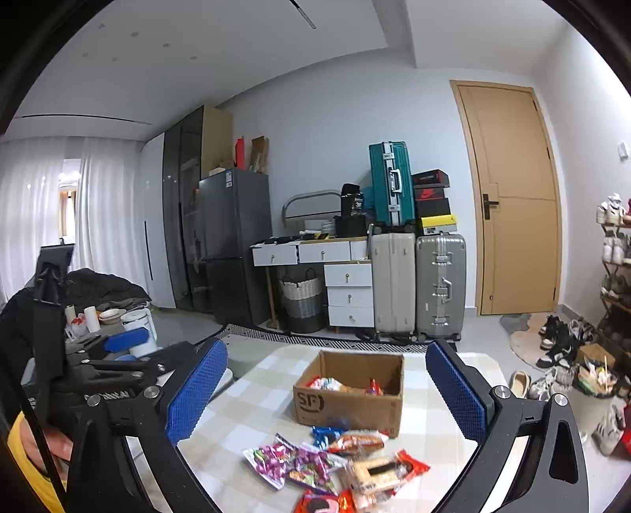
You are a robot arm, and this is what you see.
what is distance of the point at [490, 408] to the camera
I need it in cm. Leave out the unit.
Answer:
5.8
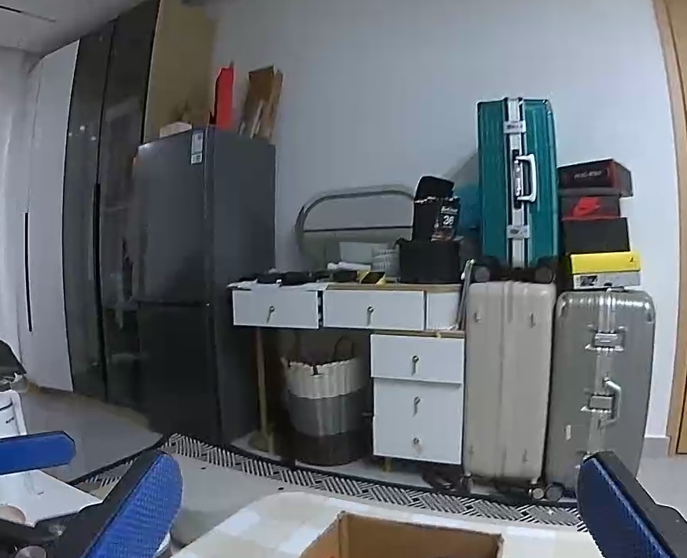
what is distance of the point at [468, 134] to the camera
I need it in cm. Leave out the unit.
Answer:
209.4
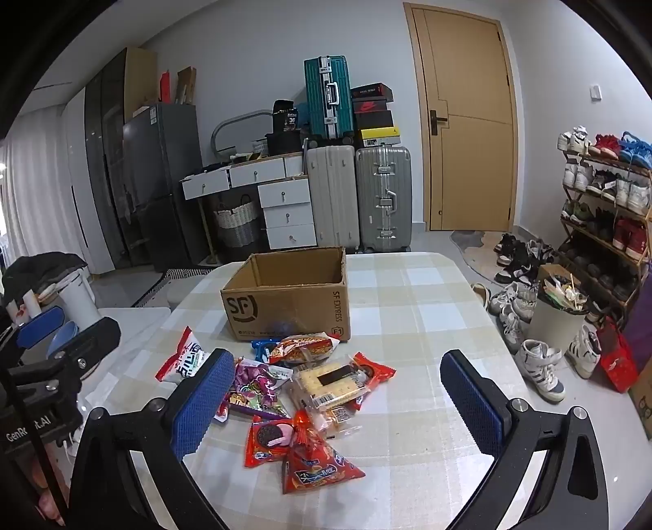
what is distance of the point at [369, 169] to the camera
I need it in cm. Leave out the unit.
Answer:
143.6
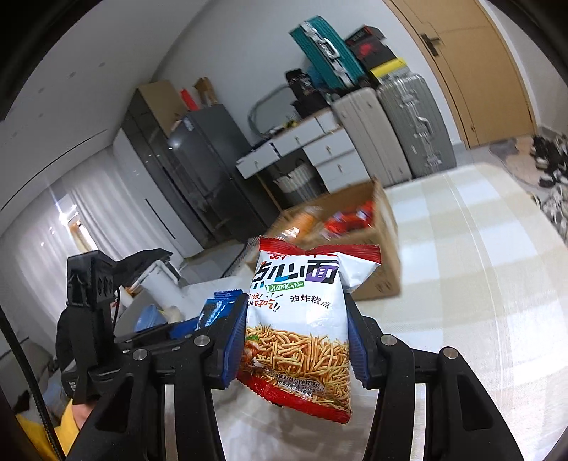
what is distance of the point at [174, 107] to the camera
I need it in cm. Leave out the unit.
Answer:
192.2
